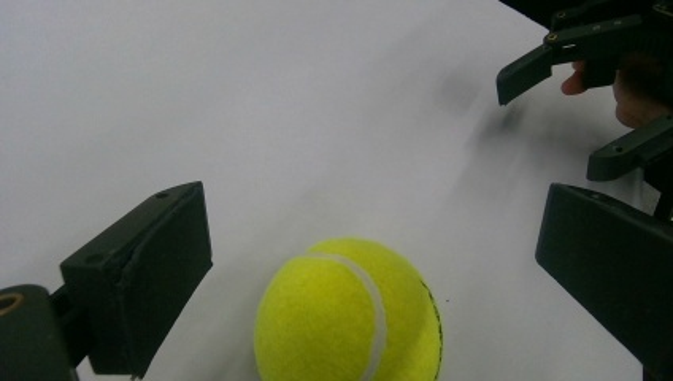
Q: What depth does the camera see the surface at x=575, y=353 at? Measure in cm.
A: 18.3 centimetres
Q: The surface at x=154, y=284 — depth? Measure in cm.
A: 7.0 centimetres
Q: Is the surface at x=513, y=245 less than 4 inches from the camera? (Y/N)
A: N
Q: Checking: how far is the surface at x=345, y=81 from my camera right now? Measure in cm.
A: 24.7 centimetres
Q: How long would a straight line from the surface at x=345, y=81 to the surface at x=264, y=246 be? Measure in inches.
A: 5.4 inches
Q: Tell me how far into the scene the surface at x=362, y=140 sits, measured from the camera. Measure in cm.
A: 22.2 centimetres
